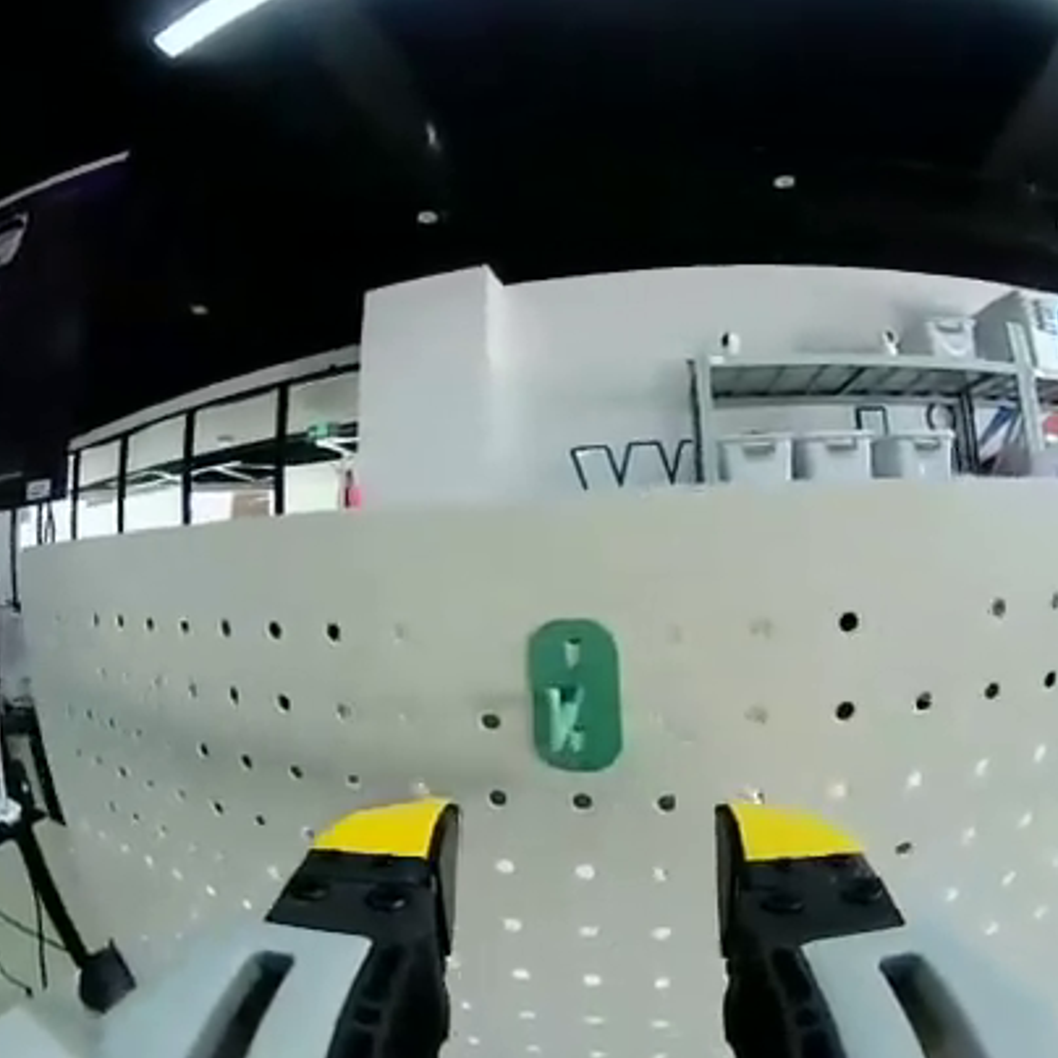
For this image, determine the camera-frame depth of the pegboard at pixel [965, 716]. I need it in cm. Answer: Roughly 13.1cm.
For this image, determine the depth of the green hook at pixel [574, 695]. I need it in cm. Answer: Roughly 14.9cm.
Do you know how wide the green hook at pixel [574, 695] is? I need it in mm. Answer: Roughly 24mm.
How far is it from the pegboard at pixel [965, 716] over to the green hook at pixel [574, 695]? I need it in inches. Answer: Roughly 4.7in.
